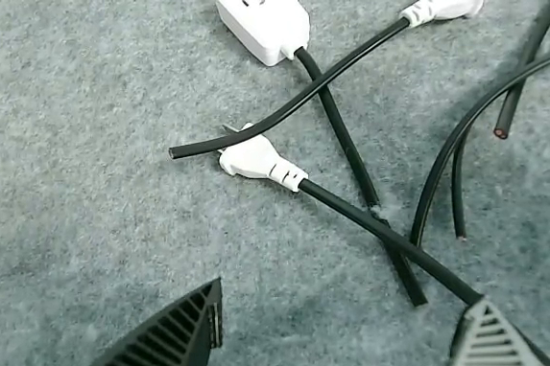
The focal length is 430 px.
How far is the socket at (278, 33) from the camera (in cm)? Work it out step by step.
Actual size ≈ 4.0 cm
Opposite edges: (232, 33), (309, 33)
Size in the image = 309 - 232 = 77 px
Depth = focal length × actual size / size in the image = 430 × 4.0 / 77 = 22.3 cm
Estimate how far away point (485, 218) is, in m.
0.171
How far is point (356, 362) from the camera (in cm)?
16.3
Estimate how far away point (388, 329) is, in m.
0.164
